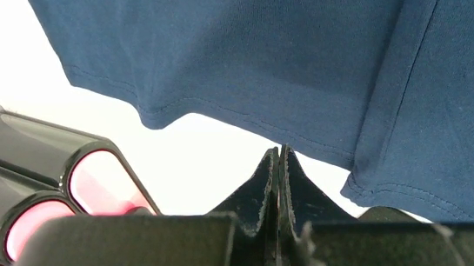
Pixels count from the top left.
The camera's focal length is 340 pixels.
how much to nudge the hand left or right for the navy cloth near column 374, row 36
right: 0.038 m

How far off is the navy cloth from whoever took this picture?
0.137 m

